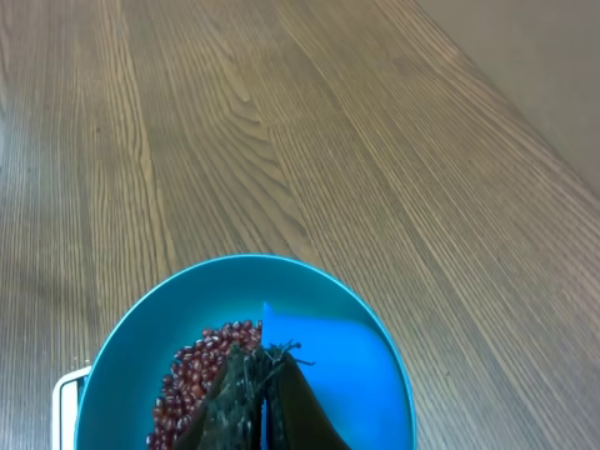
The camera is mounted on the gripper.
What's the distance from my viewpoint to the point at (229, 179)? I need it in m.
Approx. 0.396 metres.

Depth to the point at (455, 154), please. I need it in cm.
Approx. 40.4 centimetres.

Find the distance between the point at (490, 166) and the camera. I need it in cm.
Approx. 39.4 centimetres.

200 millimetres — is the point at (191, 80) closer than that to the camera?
No.

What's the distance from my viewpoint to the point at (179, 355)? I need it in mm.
Approx. 260 millimetres.

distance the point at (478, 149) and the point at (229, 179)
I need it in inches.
Approx. 9.6 inches.

